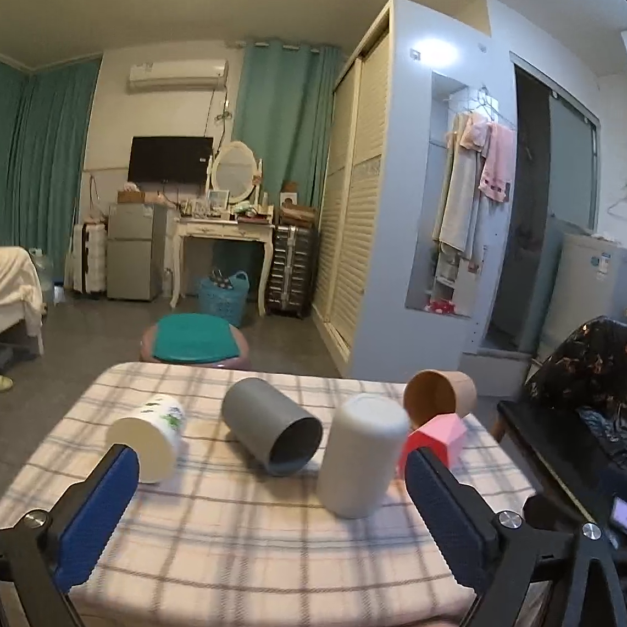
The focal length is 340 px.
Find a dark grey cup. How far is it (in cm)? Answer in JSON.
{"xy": [272, 426], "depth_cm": 31.3}
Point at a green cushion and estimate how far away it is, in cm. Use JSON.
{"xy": [195, 343], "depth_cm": 74.6}
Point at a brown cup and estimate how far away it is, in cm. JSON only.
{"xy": [440, 393], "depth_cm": 46.6}
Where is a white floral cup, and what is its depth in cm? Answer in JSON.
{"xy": [149, 437], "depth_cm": 28.0}
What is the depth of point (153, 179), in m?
2.54
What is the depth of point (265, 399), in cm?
34.6
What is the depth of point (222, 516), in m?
0.27
